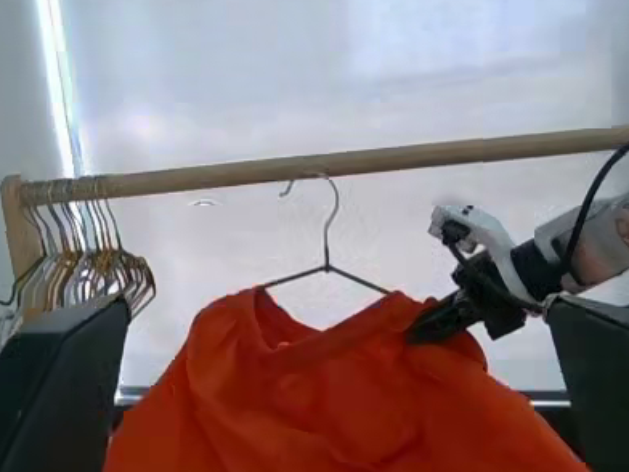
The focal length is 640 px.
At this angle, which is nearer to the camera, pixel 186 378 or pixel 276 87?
pixel 186 378

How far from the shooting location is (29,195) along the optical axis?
2.455ft

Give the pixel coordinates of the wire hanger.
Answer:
[328, 268]

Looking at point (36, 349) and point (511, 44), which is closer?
point (36, 349)

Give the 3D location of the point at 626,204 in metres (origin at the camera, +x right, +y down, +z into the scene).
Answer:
(0.212, -0.021, 0.441)

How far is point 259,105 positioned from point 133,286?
0.334 metres

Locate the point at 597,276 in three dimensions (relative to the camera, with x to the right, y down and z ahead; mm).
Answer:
(205, 30, 467)

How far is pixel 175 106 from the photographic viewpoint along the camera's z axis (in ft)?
3.258

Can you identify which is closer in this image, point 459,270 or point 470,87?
point 459,270

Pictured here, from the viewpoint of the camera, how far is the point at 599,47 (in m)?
0.913

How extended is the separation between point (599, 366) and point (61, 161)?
1.009m

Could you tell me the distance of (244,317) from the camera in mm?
550

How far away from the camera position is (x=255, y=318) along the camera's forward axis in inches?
21.82

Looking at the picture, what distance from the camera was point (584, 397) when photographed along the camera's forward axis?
0.097 meters

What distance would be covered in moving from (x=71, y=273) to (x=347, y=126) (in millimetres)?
459

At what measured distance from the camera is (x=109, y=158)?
1016mm

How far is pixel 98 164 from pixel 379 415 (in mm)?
701

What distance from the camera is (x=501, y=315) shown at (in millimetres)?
493
